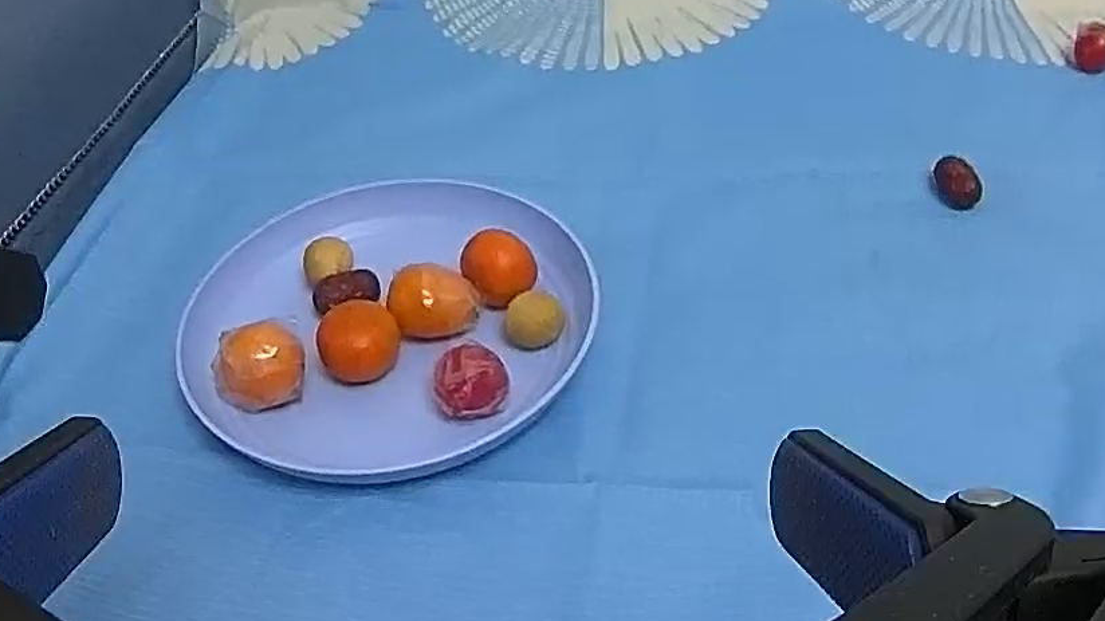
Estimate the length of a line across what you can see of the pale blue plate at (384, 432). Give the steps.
Physical span ≈ 19.8 cm
Edge pixels: (179, 331), (593, 331)
Apparent span = 593 - 179 = 414 px
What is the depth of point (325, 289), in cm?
48.5
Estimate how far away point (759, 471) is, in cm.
37.8
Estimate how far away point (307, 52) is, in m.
0.729
